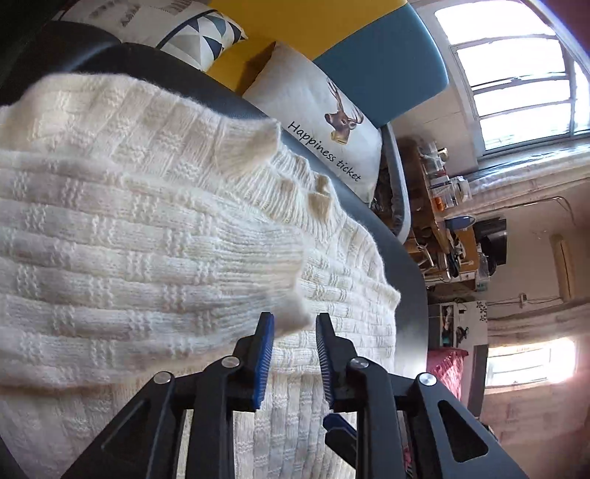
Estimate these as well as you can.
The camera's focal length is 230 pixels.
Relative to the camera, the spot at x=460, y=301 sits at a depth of 220.2 cm.
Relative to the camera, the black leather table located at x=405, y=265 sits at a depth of 47.4 cm.
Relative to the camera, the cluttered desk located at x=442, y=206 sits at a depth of 104.1 cm.
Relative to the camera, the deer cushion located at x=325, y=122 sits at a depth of 49.2 cm.
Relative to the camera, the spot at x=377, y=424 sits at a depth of 4.7 cm.
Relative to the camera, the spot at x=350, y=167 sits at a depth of 59.3 cm.
